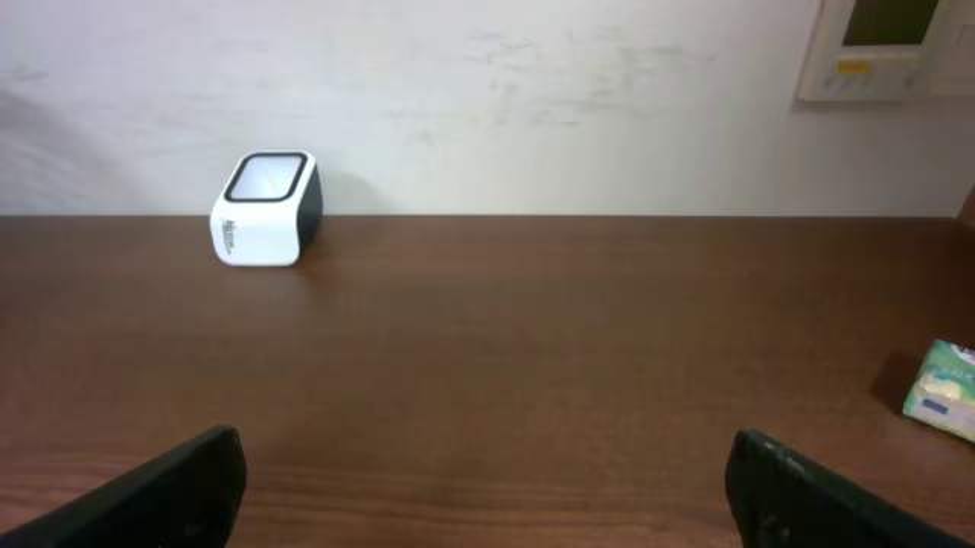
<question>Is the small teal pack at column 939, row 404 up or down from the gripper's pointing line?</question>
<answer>Down</answer>
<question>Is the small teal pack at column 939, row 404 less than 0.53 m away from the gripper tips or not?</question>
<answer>Yes</answer>
